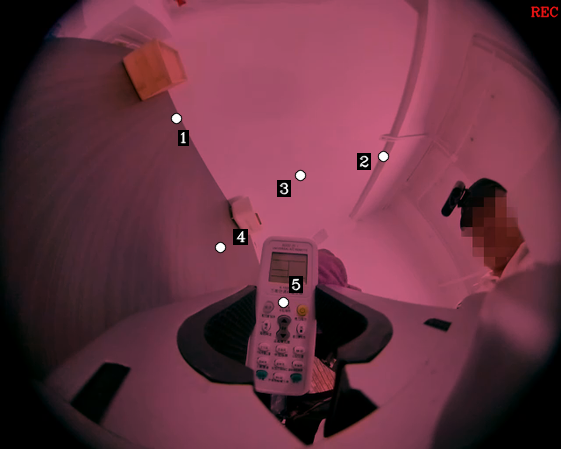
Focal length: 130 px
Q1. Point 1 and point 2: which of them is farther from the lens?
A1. Point 2

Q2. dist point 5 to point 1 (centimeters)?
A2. 61.3 cm

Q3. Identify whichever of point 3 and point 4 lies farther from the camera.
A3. Point 3

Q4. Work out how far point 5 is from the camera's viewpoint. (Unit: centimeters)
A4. 8.4 cm

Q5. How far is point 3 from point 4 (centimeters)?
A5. 69.6 cm

